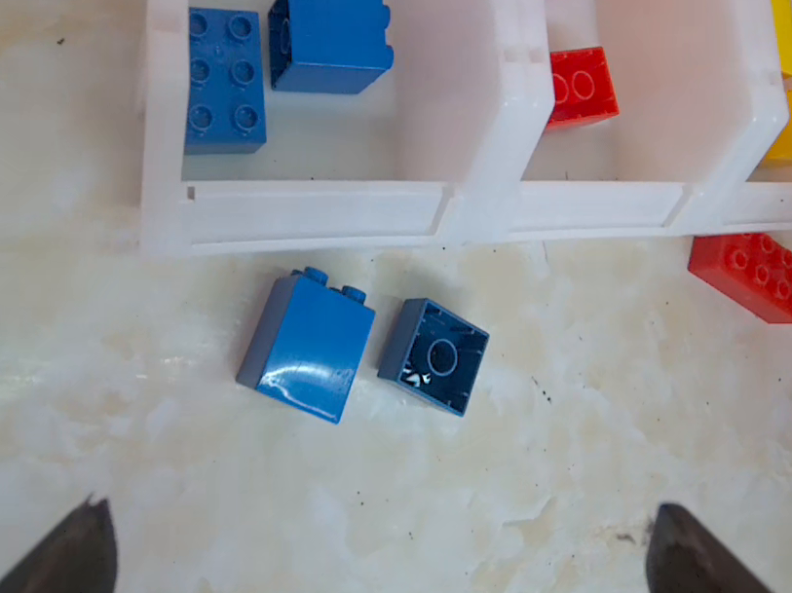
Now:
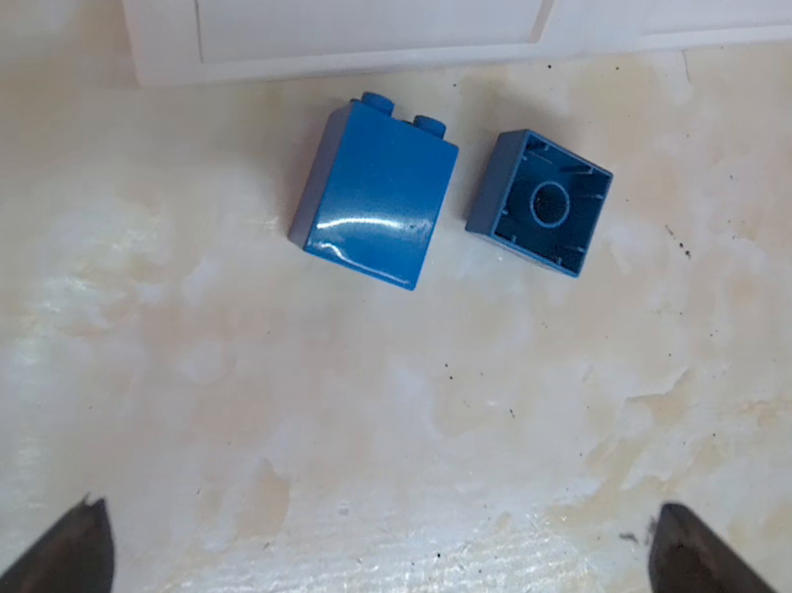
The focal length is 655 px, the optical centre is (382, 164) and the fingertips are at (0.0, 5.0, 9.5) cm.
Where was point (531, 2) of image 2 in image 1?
[429, 207]
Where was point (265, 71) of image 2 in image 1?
[234, 250]
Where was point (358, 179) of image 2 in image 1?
[298, 335]
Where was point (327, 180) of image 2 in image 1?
[275, 336]
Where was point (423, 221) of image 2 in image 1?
[347, 369]
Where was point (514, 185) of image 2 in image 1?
[416, 341]
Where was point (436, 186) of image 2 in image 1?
[358, 341]
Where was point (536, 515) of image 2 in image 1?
out of view
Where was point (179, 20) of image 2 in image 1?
[179, 213]
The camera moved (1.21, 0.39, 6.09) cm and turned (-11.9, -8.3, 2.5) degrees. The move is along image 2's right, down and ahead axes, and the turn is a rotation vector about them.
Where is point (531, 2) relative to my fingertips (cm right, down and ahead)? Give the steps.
Same point in image 1: (429, 207)
Lens distortion: small, but non-square pixels can throw off triangulation
Estimated depth ≈ 17.0 cm
Right of the camera ≈ 3.9 cm
Down from the camera ≈ -3.9 cm
From the fingertips = (right, down, depth) - fingertips = (3.9, -3.9, 17.0) - (0.0, 5.0, 9.5) = (3.9, -8.9, 7.5) cm
Would the fingertips close on that exact spot? no
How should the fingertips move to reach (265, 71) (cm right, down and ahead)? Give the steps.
Same point in image 1: (234, 250)
Lens distortion: small
Corrected for the turn = (234, 250) rotated by (11.9, 8.3, -2.5) degrees = (333, 117)
Parallax in x = 333 - 265 = 68 px
Pixels from centre = 333 - 382 = -49 px
Depth = (focal length · move right - pixels from centre · move ahead) / parallax = (655 · 1.21 - (-49) · 6.09) / 68 = (792.55 - (-298.41)) / 68 = 1090.96 / 68 = 16.0 cm
Right of the camera ≈ -2.9 cm
Down from the camera ≈ -2.1 cm
From the fingertips = (right, down, depth) - fingertips = (-2.9, -2.1, 16.0) - (0.0, 5.0, 9.5) = (-2.9, -7.1, 6.5) cm
Would the fingertips close on that exact spot? no
